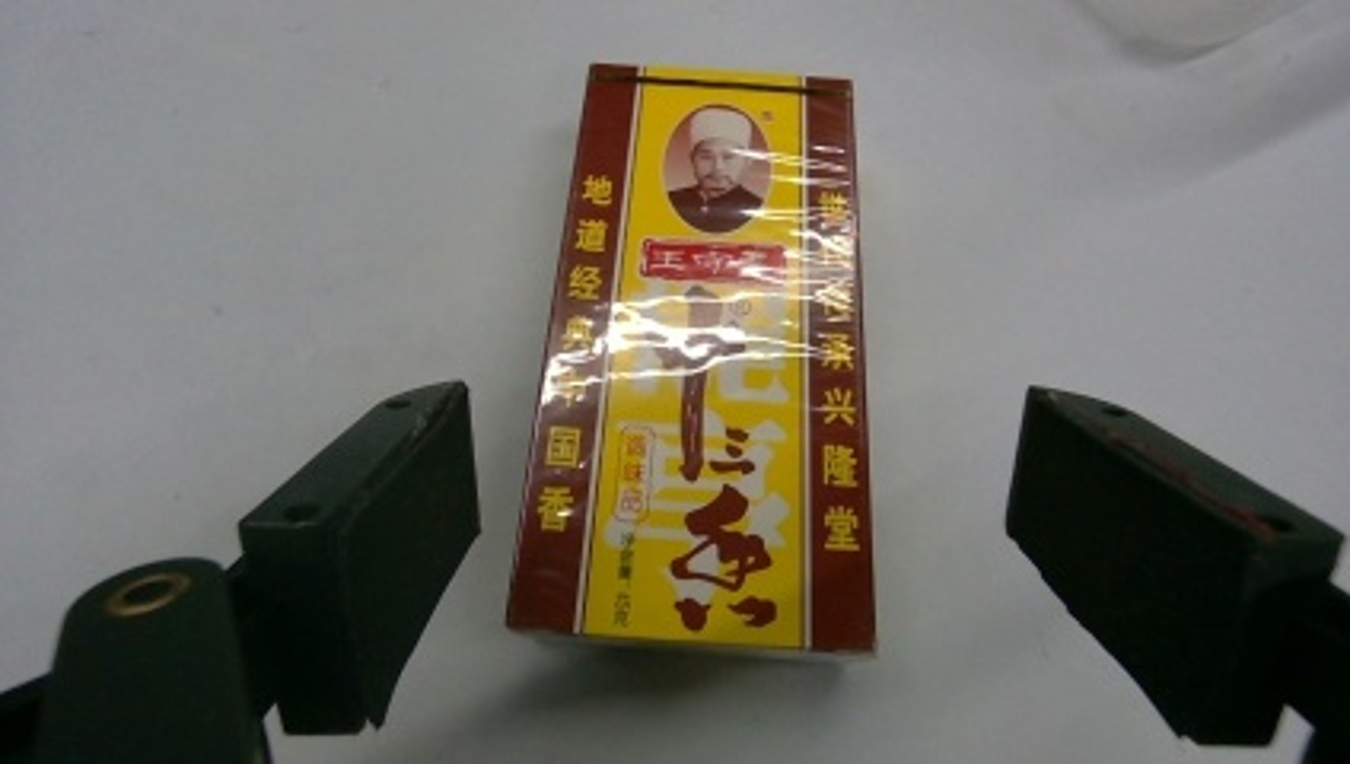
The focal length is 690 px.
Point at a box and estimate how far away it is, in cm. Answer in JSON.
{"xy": [695, 539], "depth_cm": 11.6}
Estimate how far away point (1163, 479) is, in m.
0.070
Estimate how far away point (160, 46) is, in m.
0.185
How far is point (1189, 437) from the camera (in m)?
0.150
